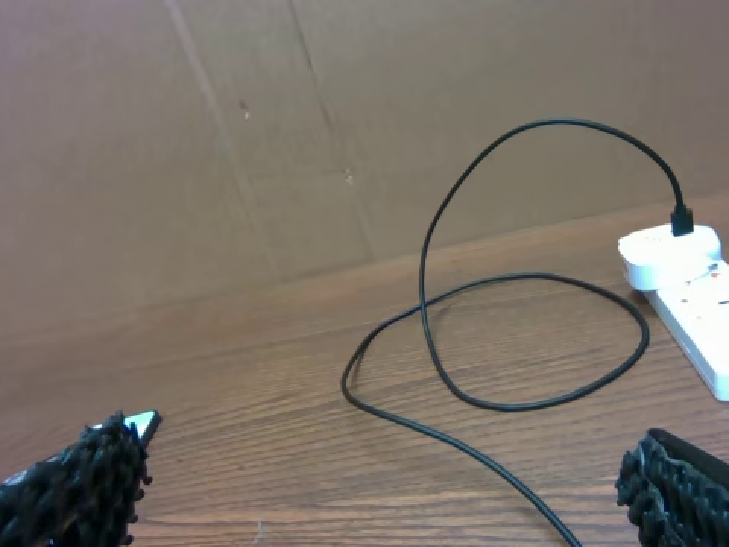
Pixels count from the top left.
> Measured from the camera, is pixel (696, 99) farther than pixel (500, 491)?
yes
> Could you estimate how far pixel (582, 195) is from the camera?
about 57.0 cm
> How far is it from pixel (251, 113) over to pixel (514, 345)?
about 41.9 cm
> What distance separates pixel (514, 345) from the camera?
about 40.4 cm
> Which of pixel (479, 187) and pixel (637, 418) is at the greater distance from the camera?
pixel (479, 187)
